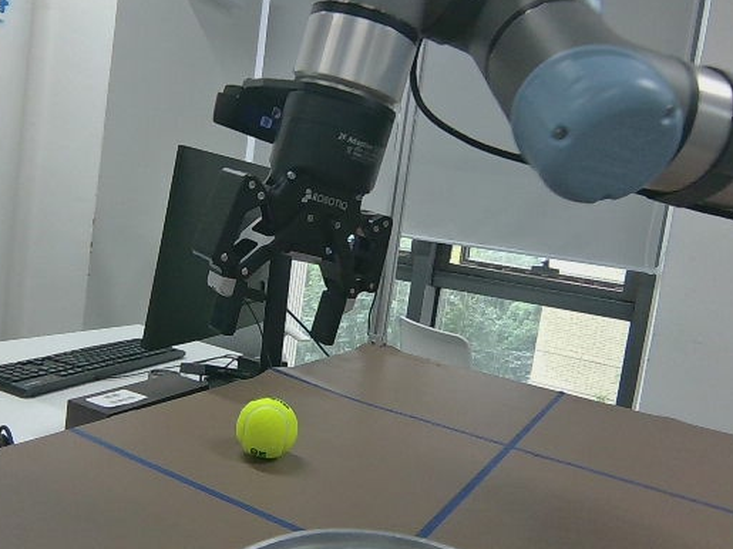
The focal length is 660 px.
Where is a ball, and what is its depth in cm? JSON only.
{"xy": [268, 421], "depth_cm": 72.0}
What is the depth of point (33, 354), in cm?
135.5
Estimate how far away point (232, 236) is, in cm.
40.2
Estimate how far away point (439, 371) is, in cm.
123.4
